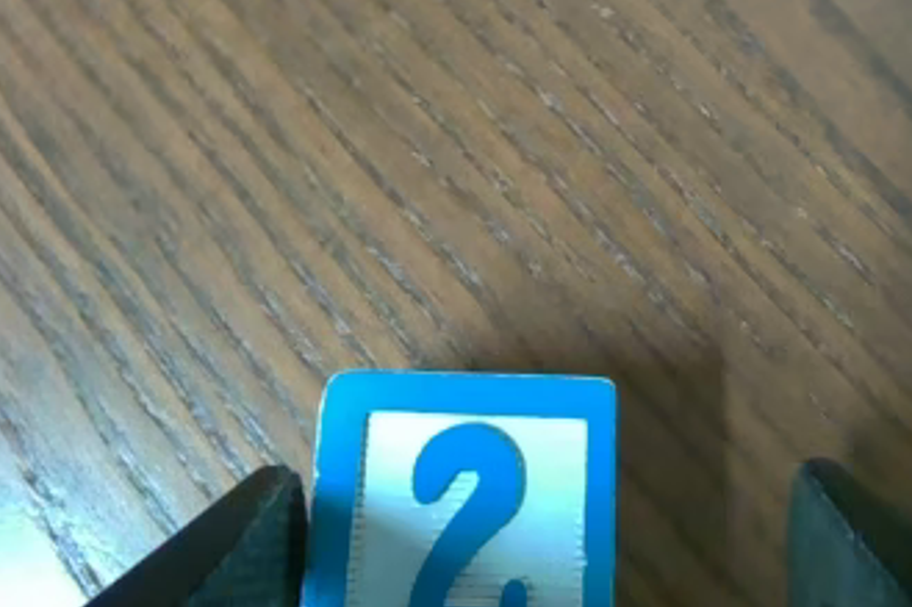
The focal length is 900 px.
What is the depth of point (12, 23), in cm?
13.3
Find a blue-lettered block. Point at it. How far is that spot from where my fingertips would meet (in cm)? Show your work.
Where the fingertips would meet: at (532, 534), depth ≈ 9.5 cm
Blue-lettered block: at (461, 580), depth ≈ 8.5 cm
Forward = object depth - fingertip depth = 8.5 - 9.5 = -1.0 cm
Right of the fingertips ≈ -0.7 cm
Down from the fingertips ≈ 0.1 cm
Straight-line distance = √(forward² + right² + down²) = √((-1.0)² + (-0.7)² + 0.1²) = 1.2 cm
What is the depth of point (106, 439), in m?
0.117
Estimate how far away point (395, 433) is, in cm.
8.9
